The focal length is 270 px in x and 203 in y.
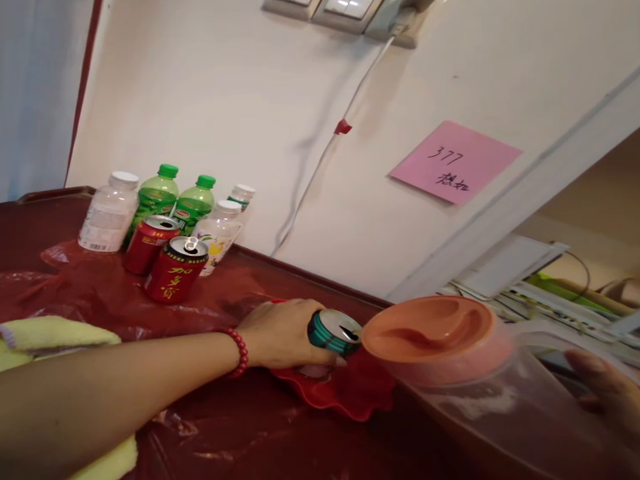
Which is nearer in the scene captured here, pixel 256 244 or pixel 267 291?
pixel 267 291

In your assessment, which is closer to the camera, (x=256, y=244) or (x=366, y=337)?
(x=366, y=337)

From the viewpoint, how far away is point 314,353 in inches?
12.40

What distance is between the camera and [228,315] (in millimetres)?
391

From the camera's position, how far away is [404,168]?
0.541m

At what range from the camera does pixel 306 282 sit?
598mm

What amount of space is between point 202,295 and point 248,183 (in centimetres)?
29.7

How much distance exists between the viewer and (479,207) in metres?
0.599

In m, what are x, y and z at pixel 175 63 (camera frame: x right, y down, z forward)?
(-0.254, -0.430, 0.395)

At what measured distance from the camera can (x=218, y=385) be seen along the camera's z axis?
29.5 cm

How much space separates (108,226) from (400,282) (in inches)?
23.49

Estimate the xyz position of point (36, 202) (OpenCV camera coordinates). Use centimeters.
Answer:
(-55.1, -8.9, 38.4)

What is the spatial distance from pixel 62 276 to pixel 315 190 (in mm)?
463

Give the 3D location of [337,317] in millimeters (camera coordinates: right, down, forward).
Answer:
(16, 129, 385)

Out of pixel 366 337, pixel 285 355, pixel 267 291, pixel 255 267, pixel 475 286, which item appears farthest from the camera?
pixel 475 286

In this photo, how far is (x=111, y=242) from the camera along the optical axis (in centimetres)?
35.2

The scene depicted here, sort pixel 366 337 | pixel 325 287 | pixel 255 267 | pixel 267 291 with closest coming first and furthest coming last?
pixel 366 337
pixel 267 291
pixel 255 267
pixel 325 287

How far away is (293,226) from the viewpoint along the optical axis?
57.9cm

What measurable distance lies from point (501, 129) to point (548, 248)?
339 millimetres

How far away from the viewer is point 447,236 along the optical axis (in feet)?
2.051

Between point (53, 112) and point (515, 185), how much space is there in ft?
2.721

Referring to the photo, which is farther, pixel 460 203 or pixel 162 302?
pixel 460 203

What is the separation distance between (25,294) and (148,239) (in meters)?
0.162
